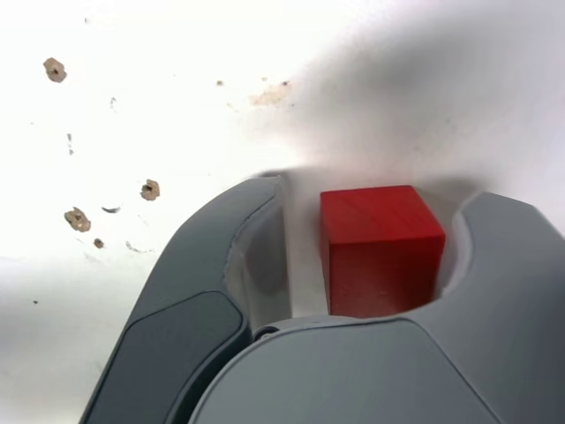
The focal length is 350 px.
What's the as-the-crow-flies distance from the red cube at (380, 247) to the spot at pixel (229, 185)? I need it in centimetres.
6.8 centimetres
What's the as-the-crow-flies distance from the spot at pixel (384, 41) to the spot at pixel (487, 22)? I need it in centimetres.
3.5 centimetres
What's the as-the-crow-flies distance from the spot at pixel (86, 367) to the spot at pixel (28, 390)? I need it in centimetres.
5.1 centimetres
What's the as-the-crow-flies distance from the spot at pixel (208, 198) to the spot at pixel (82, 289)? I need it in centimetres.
9.0 centimetres
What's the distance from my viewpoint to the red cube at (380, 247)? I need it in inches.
4.6 inches
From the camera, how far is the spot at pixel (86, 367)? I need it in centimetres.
21.1 centimetres
